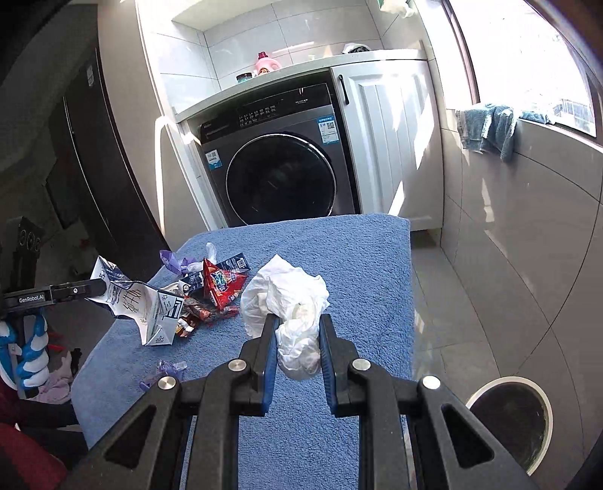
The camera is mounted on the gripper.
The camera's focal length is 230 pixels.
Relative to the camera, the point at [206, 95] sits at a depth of 106 centimeters.
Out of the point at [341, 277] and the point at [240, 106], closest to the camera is the point at [341, 277].
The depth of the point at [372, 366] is 8 centimeters.
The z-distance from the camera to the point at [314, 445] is 17 centimeters.
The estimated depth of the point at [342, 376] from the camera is 7 centimeters.
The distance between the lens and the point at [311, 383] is 23 centimeters.
